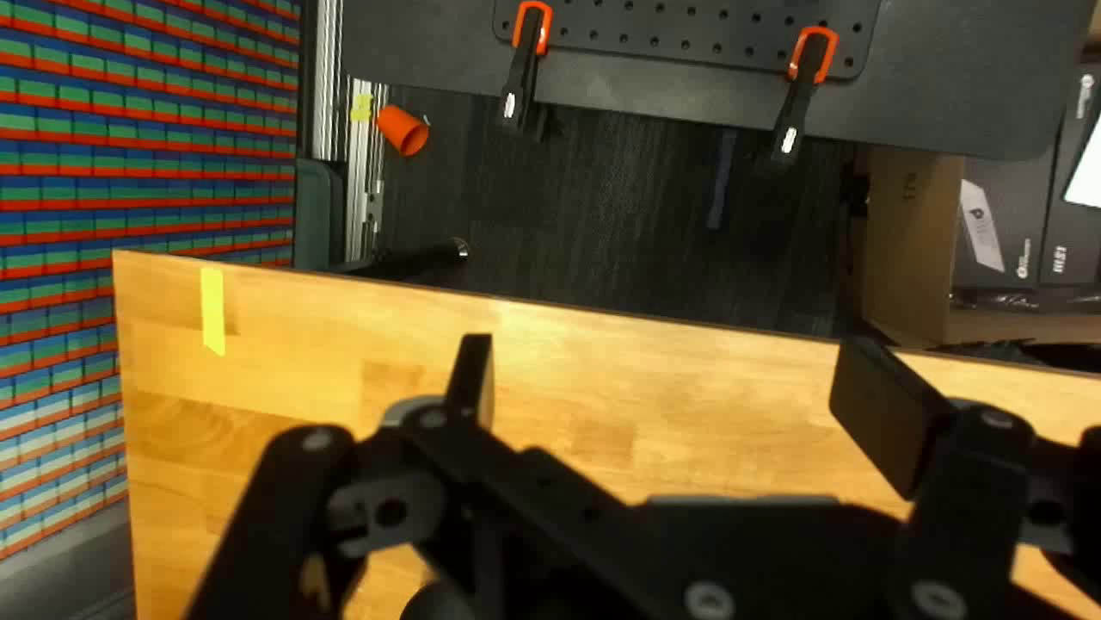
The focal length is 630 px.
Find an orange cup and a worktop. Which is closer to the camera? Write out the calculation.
Orange cup: pixel (404, 134), depth ≈ 128.9 cm
Worktop: pixel (654, 387), depth ≈ 56.4 cm
Compare the depths: 56.4 < 128.9
Closer: worktop
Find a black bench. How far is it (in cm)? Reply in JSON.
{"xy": [973, 94], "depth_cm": 47.5}
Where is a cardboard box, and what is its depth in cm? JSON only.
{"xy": [911, 232], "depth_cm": 82.7}
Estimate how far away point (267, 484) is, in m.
0.10
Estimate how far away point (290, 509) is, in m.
0.09
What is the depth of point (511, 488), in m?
0.09
